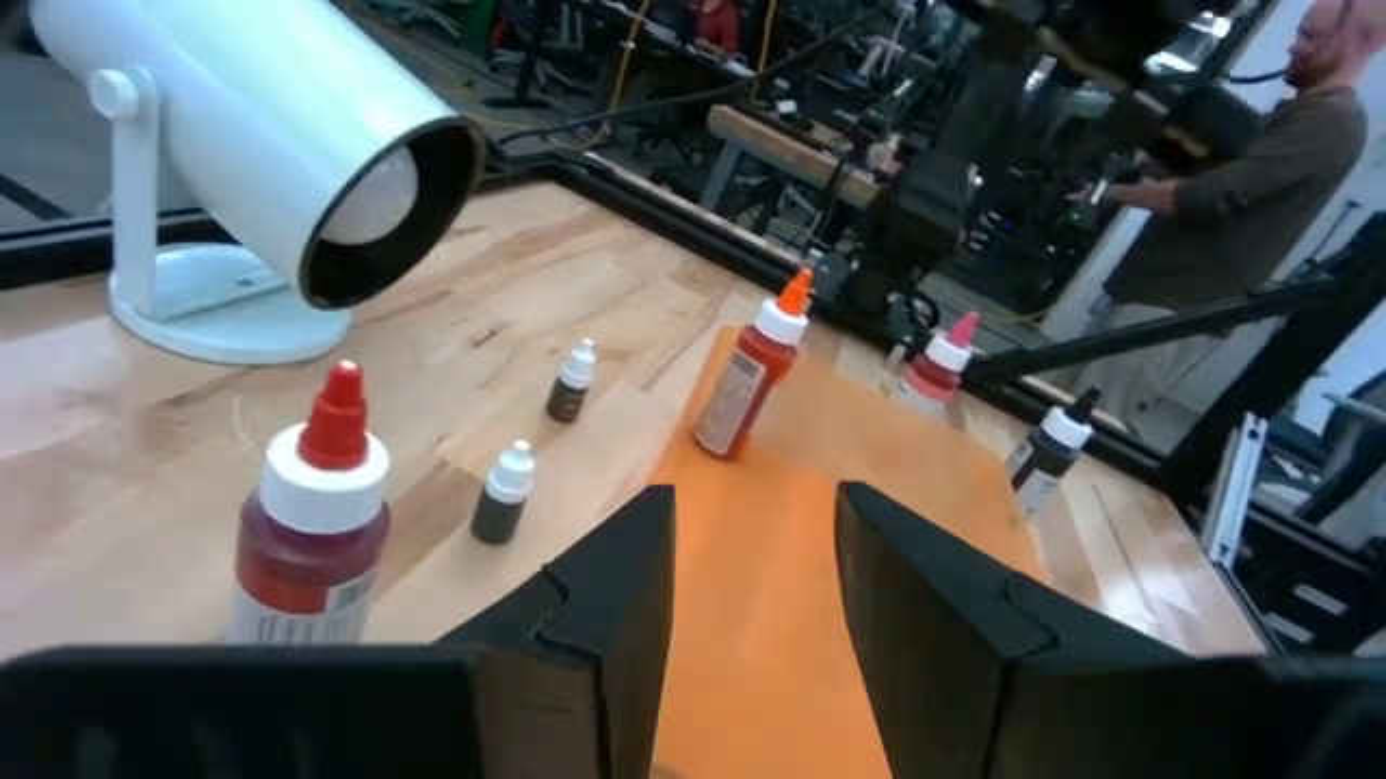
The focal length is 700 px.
<question>How far does the orange-tipped bottle at 767,345 extend at its longest? Answer in a sentence.</question>
<answer>The longest visible dimension of the orange-tipped bottle at 767,345 is 0.120 m.</answer>
<question>Give your best guess for how wide the orange-tipped bottle at 767,345 is. Answer in a sentence.</question>
<answer>Edge to edge, the orange-tipped bottle at 767,345 spans 0.032 m.</answer>
<question>At what distance from the camera does the orange-tipped bottle at 767,345 appear? Answer in a sentence.</question>
<answer>The estimated depth of the orange-tipped bottle at 767,345 from the camera is 0.389 m.</answer>
<question>How far off is the red bottle at 315,516 from whoever took this picture? Answer in a sentence.</question>
<answer>The distance from the camera to the red bottle at 315,516 is 0.165 m.</answer>
